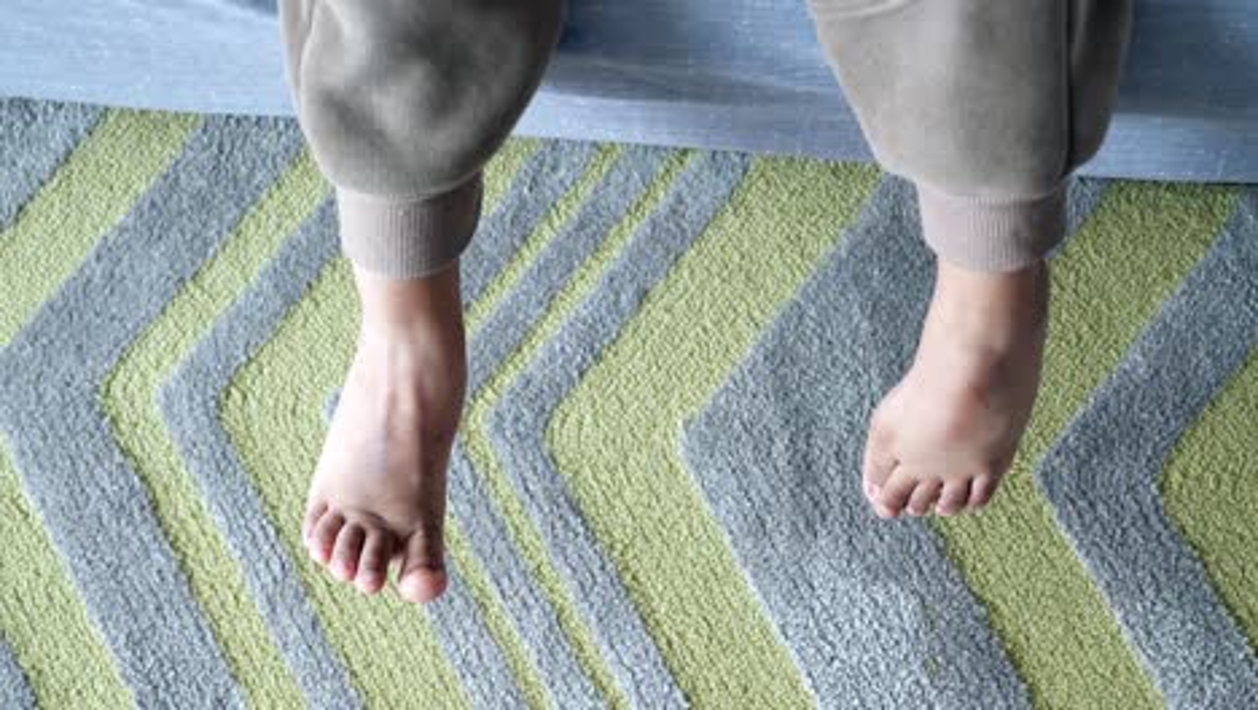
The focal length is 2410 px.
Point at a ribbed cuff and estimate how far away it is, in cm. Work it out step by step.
Pixel: (409, 229)
Opposite edges: (342, 238), (479, 219)
Apparent span = sqrt((479 - 342)^2 + (238 - 219)^2) = 138 px
Actual span: about 6.3 cm
Depth = focal length * actual span / apparent span = 2410 * 6.3 / 138 = 110.0 cm
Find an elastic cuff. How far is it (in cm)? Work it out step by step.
Pixel: (993, 227)
Opposite edges: (923, 227), (1063, 229)
Apparent span = sqrt((1063 - 923)^2 + (229 - 227)^2) = 140 px
Actual span: about 6.2 cm
Depth = focal length * actual span / apparent span = 2410 * 6.2 / 140 = 106.7 cm
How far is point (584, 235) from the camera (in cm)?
133.5
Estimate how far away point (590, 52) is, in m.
1.119
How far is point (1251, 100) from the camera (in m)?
1.111
